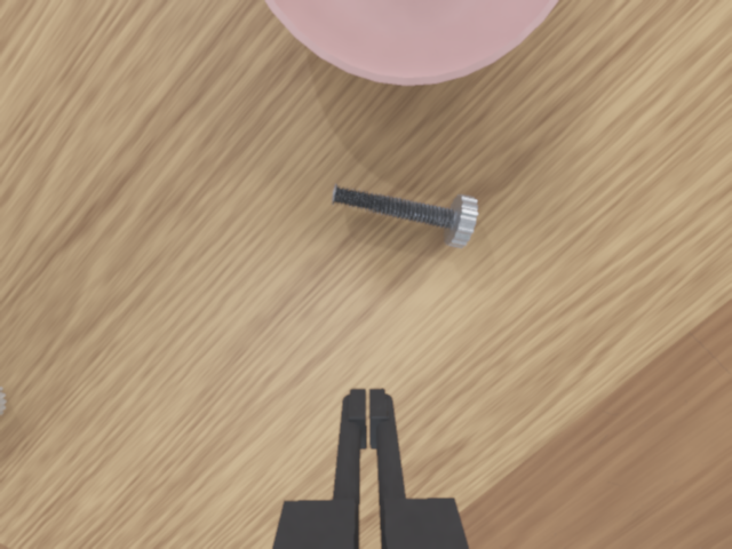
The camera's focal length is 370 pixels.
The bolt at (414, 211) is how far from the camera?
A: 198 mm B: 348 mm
A: 198 mm
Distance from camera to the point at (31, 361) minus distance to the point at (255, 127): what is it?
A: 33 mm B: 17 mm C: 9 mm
A: 33 mm
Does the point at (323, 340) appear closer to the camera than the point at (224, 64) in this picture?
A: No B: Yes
A: No
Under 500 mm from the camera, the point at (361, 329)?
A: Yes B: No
A: Yes
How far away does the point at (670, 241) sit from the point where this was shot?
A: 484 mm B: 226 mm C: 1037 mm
B: 226 mm
